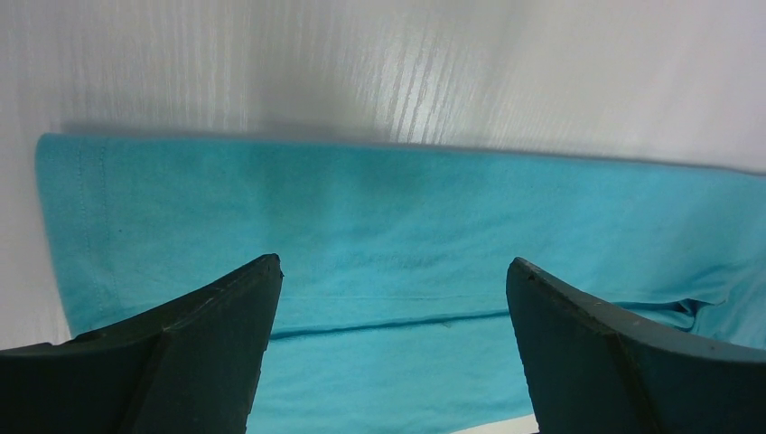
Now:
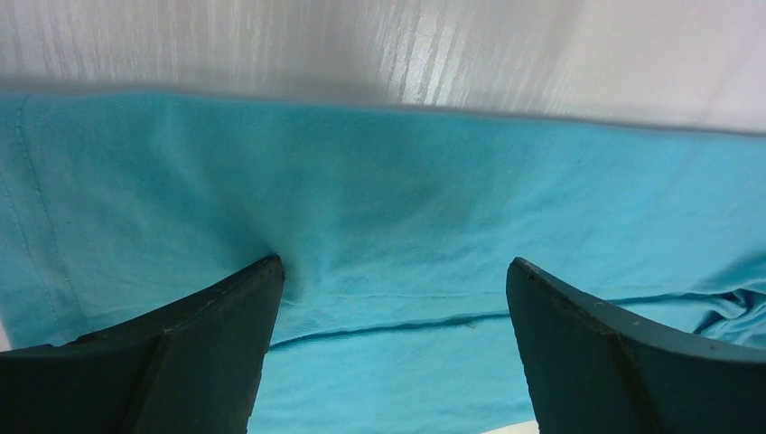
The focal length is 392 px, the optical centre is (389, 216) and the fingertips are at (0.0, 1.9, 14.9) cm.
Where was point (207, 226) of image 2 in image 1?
[225, 235]
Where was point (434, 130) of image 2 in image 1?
[407, 162]
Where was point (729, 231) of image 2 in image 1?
[671, 246]
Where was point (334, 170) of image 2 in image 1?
[330, 193]
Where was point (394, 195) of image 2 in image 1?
[378, 213]
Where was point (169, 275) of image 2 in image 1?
[190, 275]
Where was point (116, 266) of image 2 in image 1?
[151, 266]
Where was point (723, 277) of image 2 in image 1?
[670, 287]
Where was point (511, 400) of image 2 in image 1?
[488, 398]
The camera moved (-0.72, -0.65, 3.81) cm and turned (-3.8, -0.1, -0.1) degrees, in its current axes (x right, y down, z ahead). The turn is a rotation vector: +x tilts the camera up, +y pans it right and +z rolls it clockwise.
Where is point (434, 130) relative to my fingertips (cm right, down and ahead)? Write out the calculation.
Same point in image 1: (407, 162)
Lens distortion: small
With the camera's turn undone = (407, 162) rotated by (3.8, 0.1, 0.1) degrees = (408, 135)
Disparity in x = 408 − 434 = -26 px
Pixels from centre = 408 − 389 = 19 px
Depth = (focal length × move right − pixels from centre × move ahead) ÷ disparity = (392 × (-0.72) − 19 × 3.81) ÷ (-26) = (-282.24 − 72.39) ÷ (-26) = -354.63 ÷ (-26) = 13.6 cm
Right of the camera = (x − centre x) × depth ÷ focal length = (434 − 389) × 13.6 ÷ 392 = 1.6 cm
Down from the camera = (y − centre y) × depth ÷ focal length = (130 − 216) × 13.6 ÷ 392 = -3.0 cm
From the fingertips = (right, down, depth) − fingertips = (1.6, -3.0, 13.6) − (0.0, 1.9, 14.9) = (1.6, -4.9, -1.3) cm
Between the fingers? no
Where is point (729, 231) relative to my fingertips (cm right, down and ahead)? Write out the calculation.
Same point in image 1: (671, 246)
Lens distortion: small
With the camera's turn undone = (671, 246) rotated by (3.8, 0.1, 0.1) degrees = (671, 220)
Disparity in x = 671 − 729 = -58 px
Pixels from centre = 671 − 389 = 282 px
Depth = (focal length × move right − pixels from centre × move ahead) ÷ disparity = (392 × (-0.72) − 282 × 3.81) ÷ (-58) = (-282.24 − 1074.42) ÷ (-58) = -1356.66 ÷ (-58) = 23.4 cm
Right of the camera ≈ 20.6 cm
Down from the camera ≈ 0.9 cm
From the fingertips = (right, down, depth) − fingertips = (20.6, 0.9, 23.4) − (0.0, 1.9, 14.9) = (20.6, -1.0, 8.5) cm
Between the fingers? no
